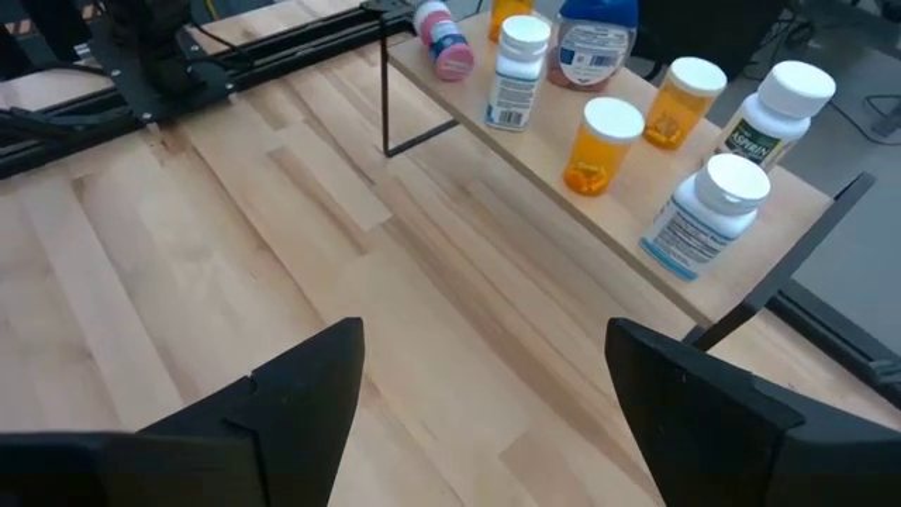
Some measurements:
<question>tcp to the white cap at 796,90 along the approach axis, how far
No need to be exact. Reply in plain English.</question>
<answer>For the fingertips to be even with the white cap at 796,90, the arm must advance 25 cm.</answer>
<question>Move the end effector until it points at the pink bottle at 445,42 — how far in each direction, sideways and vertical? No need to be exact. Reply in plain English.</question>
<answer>The alignment correction needed for the pink bottle at 445,42 in the tool frame is 1 cm to the left and 9 cm up.</answer>
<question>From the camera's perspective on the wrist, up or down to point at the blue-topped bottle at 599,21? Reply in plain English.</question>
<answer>In the camera picture, the vertical way to aim at the blue-topped bottle at 599,21 is up.</answer>
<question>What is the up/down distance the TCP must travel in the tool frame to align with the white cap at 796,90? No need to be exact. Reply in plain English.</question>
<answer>On the wrist cam picture, the white cap at 796,90 is away from where the fingers aim, vertically, by 5 cm up.</answer>
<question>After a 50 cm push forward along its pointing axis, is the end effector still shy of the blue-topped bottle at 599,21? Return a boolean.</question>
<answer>false</answer>
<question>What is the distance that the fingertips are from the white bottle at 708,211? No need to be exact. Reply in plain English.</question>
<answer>The white bottle at 708,211 sits 24 cm from the gripper's fingertips.</answer>
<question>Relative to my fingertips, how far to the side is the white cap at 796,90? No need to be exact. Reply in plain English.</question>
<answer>Relative to the jaws, the side-to-side position of the white cap at 796,90 is 24 cm to the right.</answer>
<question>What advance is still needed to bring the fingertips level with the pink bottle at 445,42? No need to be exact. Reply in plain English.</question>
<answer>Depth-wise, along the approach, the pink bottle at 445,42 lies in front of the fingers by 37 cm.</answer>
